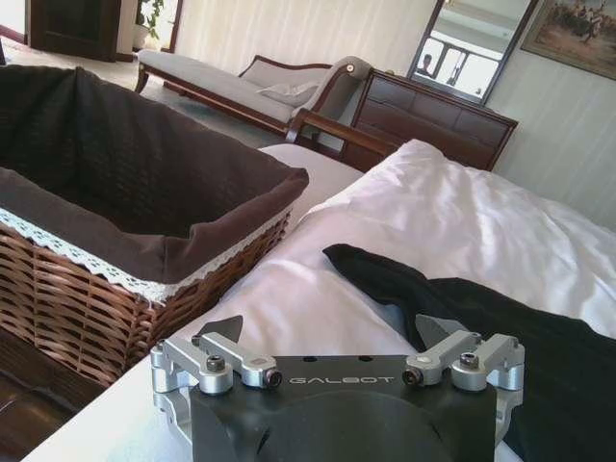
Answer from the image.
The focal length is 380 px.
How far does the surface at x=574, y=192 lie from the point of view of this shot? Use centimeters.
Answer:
303.3 centimeters
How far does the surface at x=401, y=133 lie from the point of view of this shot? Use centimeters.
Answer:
287.8 centimeters
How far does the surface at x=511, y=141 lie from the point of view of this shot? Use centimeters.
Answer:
306.1 centimeters
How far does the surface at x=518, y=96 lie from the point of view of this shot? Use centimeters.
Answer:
295.2 centimeters
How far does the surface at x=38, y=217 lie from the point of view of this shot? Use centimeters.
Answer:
26.4 centimeters
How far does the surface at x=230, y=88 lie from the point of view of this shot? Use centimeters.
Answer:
293.5 centimeters
